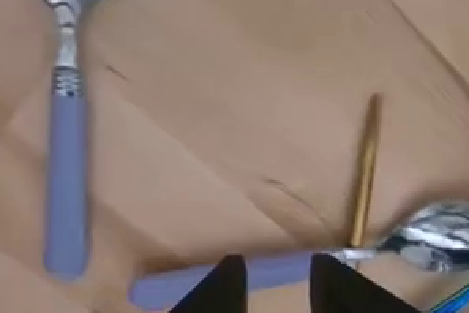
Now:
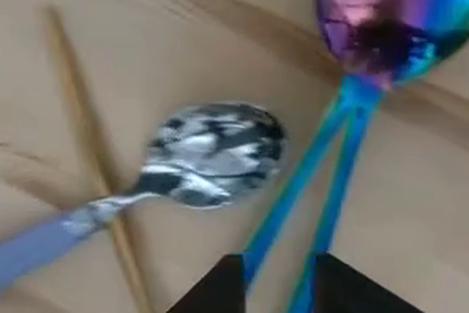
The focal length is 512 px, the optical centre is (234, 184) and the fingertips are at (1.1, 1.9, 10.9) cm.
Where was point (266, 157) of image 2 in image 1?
out of view
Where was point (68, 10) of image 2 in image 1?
[390, 102]
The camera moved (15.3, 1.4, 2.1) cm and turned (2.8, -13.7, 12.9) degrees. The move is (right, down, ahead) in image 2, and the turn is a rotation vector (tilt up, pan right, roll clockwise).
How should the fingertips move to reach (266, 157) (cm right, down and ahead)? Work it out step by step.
In image 1: out of view, so can't triangulate
Estimated depth ≈ 16.4 cm
Right of the camera = (x − centre x) × depth / focal length = (266 − 234) × 16.4 / 512 = 1.0 cm
Down from the camera = (y − centre y) × depth / focal length = (157 − 184) × 16.4 / 512 = -0.9 cm
Offset = (right, down, depth) − fingertips = (1.0, -0.9, 16.4) − (1.1, 1.9, 10.9) = (-0.1, -2.8, 5.5) cm
Between the fingers? no
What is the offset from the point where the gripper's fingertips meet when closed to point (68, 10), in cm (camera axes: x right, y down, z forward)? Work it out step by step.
In image 1: (390, 102)
Lens distortion: small
With the camera's turn undone = (390, 102) rotated by (-2.8, 13.7, -12.9) degrees = (511, 70)
Disparity in x = 511 − 68 = 443 px
Pixels from centre = 511 − 234 = 277 px
Depth = (focal length × move right − pixels from centre × move ahead) / disparity = (512 × 15.3 − 277 × 2.1) / 443 = (7833.6 − 581.7) / 443 = 7251.9 / 443 = 16.4 cm
Right of the camera = (x − centre x) × depth / focal length = (68 − 234) × 16.4 / 512 = -5.3 cm
Down from the camera = (y − centre y) × depth / focal length = (10 − 184) × 16.4 / 512 = -5.6 cm
Offset = (right, down, depth) − fingertips = (-5.3, -5.6, 16.4) − (1.1, 1.9, 10.9) = (-6.4, -7.5, 5.5) cm
Between the fingers? no
